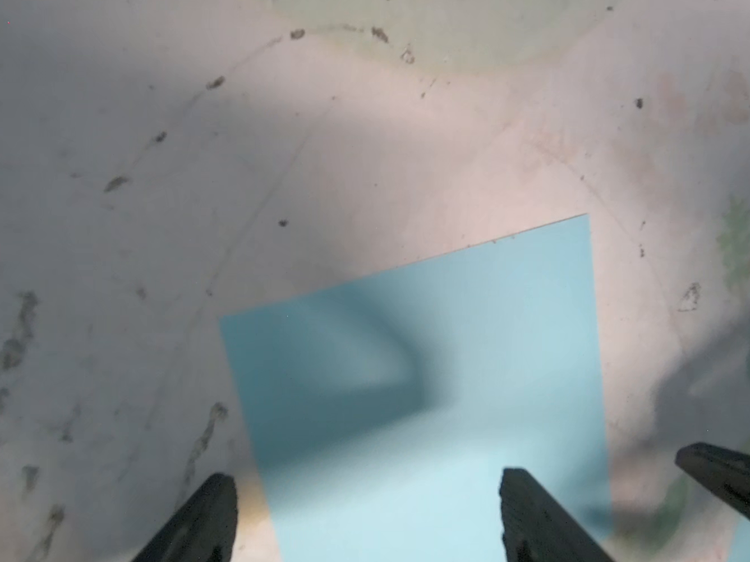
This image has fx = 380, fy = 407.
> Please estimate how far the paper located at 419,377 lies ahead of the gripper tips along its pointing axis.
0.9 inches
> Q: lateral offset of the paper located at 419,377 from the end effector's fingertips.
right 0.6 inches
